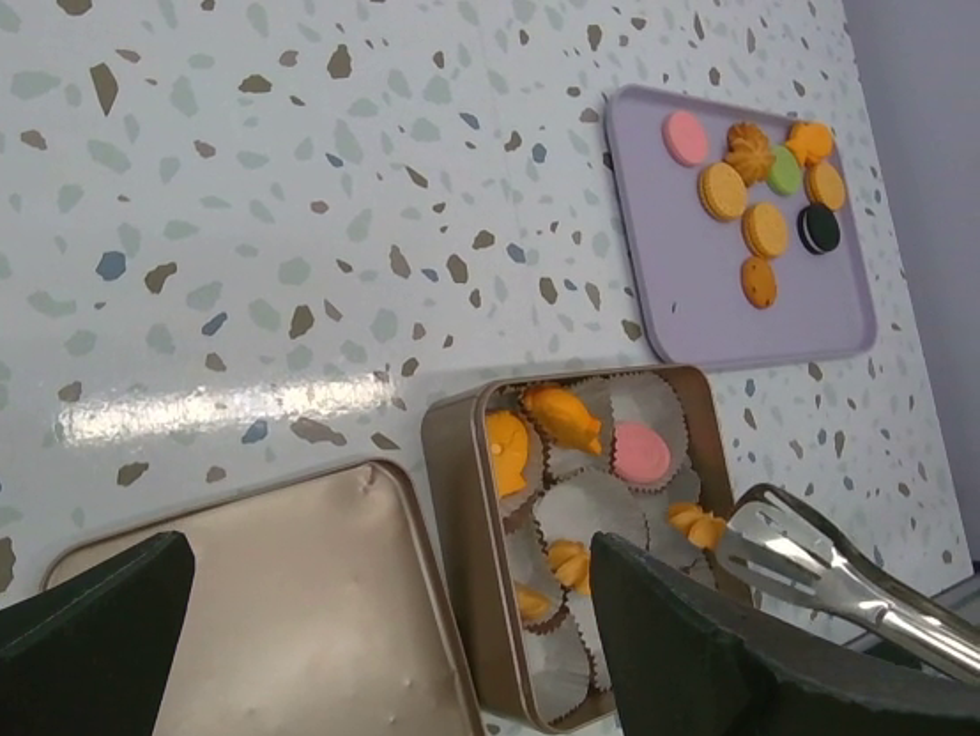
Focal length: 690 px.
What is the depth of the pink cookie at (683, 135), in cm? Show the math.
Physical size ≈ 4.4 cm
Endpoints: (672, 112), (697, 163)
Size in the image = √((697 - 672)² + (163 - 112)²) = 57 px
Depth = focal length · physical size / size in the image = 690 · 4.4 / 57 = 53.3 cm
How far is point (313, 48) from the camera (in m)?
0.396
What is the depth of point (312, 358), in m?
0.368
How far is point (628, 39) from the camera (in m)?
0.540
